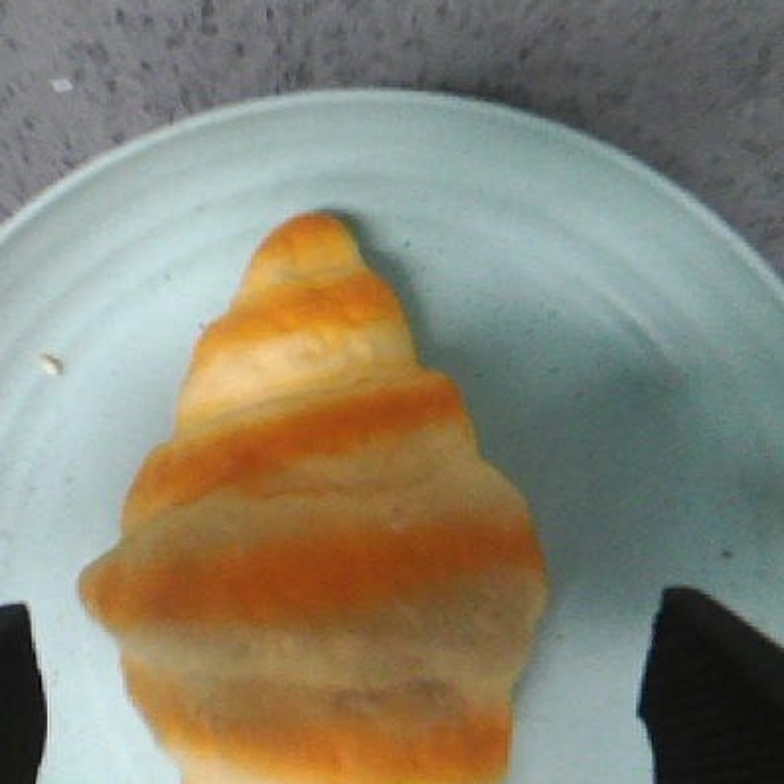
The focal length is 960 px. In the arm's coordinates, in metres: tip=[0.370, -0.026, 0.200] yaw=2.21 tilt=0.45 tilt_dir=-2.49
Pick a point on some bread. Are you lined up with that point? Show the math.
Bread: at (318, 585)
Where the gripper would land: (360, 622)
Gap right in the picture ≈ -0.007 m
Gap up in the picture ≈ 0.006 m
Picture right, in the arm's axes = (cos(yaw), sin(yaw)) = (cos(2.21), sin(2.21)) = (-0.597, 0.803)
Picture up, in the arm's axes = (-sin(yaw), cos(yaw)) = (-0.803, -0.597)
Move = gap right * picture right + gap up * picture up = -0.007 * (-0.597, 0.803) + 0.006 * (-0.803, -0.597) = (-0.001, -0.009) m
New position = tip + move = (0.370, -0.026) + (-0.001, -0.009) = (0.369, -0.035) m
Length of the move = sqrt((-0.001)^2 + (-0.009)^2) = 0.009 m
Lined up (within 0.02 m)? 0.009 < 0.02, so yes
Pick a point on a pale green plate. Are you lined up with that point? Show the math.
Pale green plate: at (664, 326)
Where the gripper would land: (360, 622)
Gap right in the picture ≈ 0.067 m
Gap up in the picture ≈ 0.055 m
Picture right, in the arm's axes = (cos(yaw), sin(yaw)) = (cos(2.21), sin(2.21)) = (-0.597, 0.803)
Picture up, in the arm's axes = (-sin(yaw), cos(yaw)) = (-0.803, -0.597)
Move = gap right * picture right + gap up * picture up = 0.067 * (-0.597, 0.803) + 0.055 * (-0.803, -0.597) = (-0.084, 0.021) m
New position = tip + move = (0.370, -0.026) + (-0.084, 0.021) = (0.286, -0.005) m
Length of the move = sqrt((-0.084)^2 + 0.021^2) = 0.087 m
Lined up (within 0.02 m)? 0.087 >= 0.02, so no
